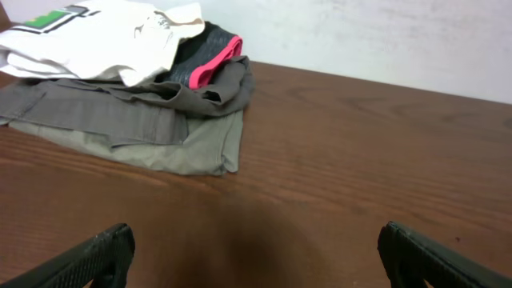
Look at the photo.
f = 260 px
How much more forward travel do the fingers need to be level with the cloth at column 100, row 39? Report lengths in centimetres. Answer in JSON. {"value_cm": 25.4}
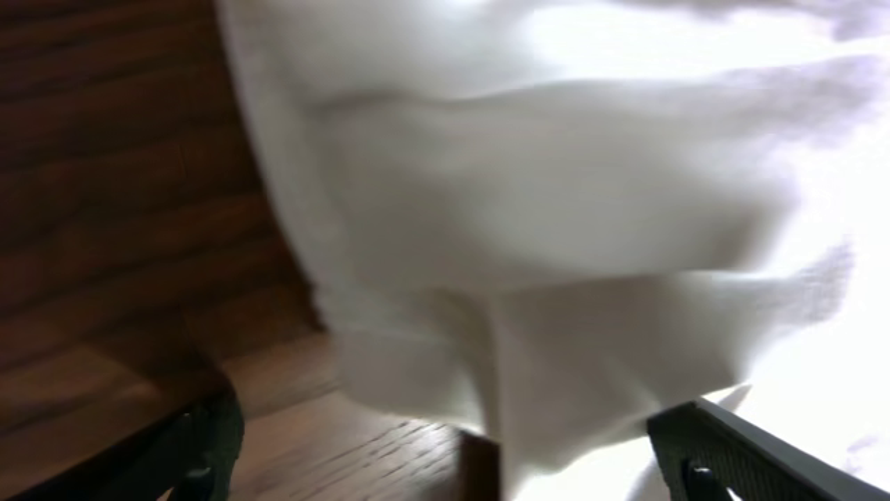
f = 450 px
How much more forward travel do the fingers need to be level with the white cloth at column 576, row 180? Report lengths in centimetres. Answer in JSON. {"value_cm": 3.2}
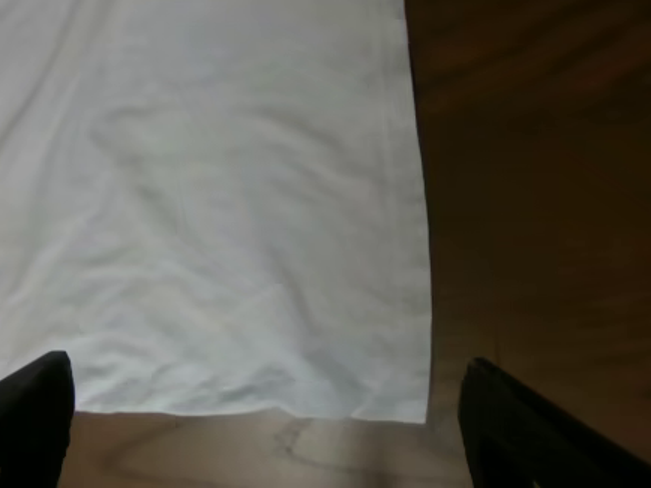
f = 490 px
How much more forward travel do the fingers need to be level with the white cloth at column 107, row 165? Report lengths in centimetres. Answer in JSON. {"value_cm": 24.5}
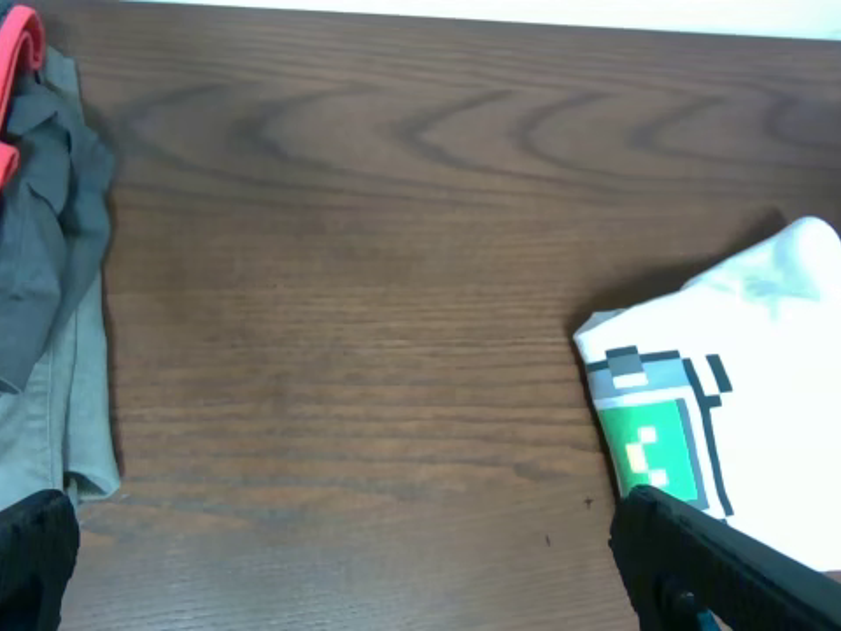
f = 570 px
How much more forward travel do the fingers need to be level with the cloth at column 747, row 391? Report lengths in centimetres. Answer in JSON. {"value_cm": 22.5}
